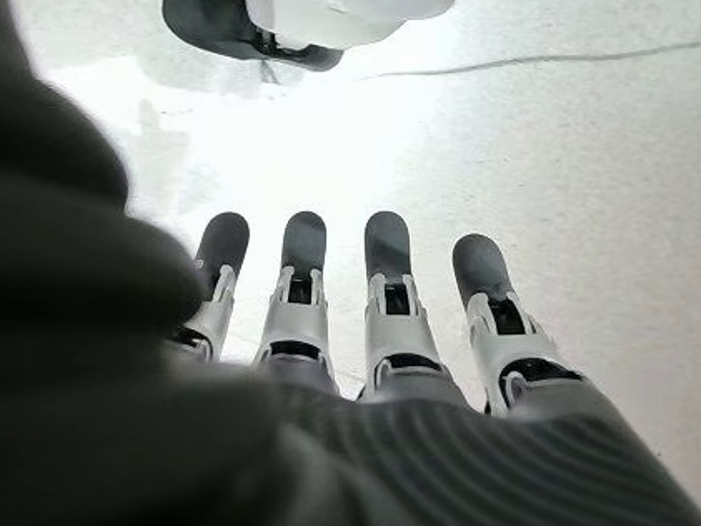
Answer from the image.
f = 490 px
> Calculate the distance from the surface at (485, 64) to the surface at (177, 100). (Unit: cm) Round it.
roughly 35 centimeters
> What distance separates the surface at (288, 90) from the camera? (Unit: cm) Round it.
roughly 53 centimeters
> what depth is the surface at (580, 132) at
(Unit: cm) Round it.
roughly 60 centimeters
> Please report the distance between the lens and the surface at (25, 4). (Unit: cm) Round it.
roughly 44 centimeters
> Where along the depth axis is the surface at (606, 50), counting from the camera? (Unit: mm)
roughly 582 millimeters
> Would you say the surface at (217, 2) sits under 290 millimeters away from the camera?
no
